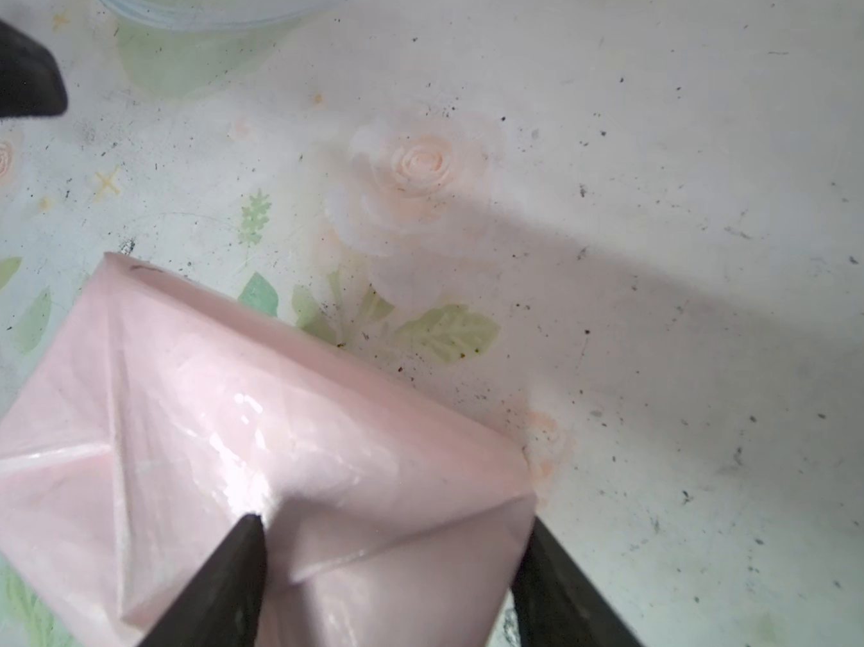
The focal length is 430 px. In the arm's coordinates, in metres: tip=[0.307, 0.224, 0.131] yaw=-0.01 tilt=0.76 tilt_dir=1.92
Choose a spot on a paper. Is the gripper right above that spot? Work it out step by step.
Paper: at (218, 417)
Spot straight below the gripper: (383, 538)
Error right in the image ≈ -0.040 m
Error up in the image ≈ 0.024 m
Image right, in the arm's axes = (cos(yaw), sin(yaw)) = (cos(-0.01), sin(-0.01)) = (1.000, -0.010)
Image up, in the arm's axes = (-sin(yaw), cos(yaw)) = (0.010, 1.000)
Move = error right × image right + error up × image up = -0.040 × (1.000, -0.010) + 0.024 × (0.010, 1.000) = (-0.040, 0.024) m
New position = tip + move = (0.307, 0.224) + (-0.040, 0.024) = (0.267, 0.248) m
Distance to move = √((-0.040)² + 0.024²) = 0.047 m
Lined up (within 0.02 m)? 0.047 ≥ 0.02, so no
